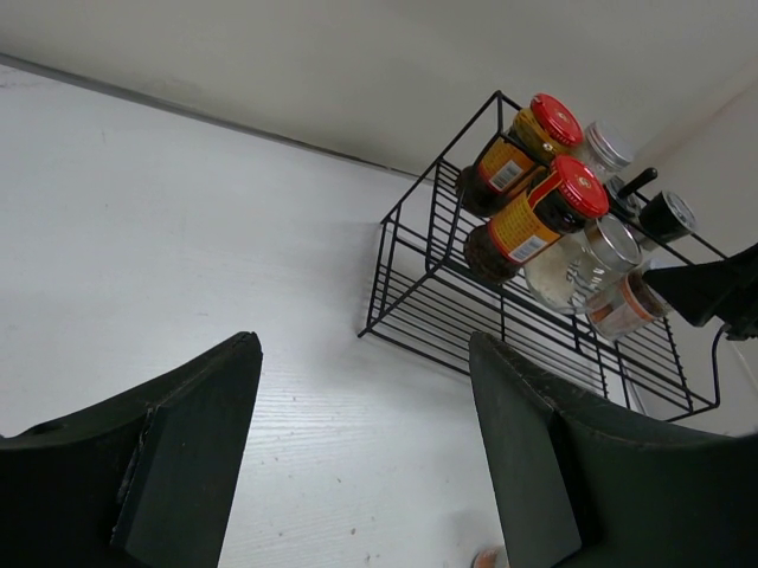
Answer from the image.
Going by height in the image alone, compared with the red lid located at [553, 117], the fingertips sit lower.
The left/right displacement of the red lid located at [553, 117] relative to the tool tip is 6.8 in to the right.
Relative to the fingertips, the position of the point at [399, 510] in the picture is lower.
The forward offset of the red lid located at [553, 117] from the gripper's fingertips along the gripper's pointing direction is 13.0 in.
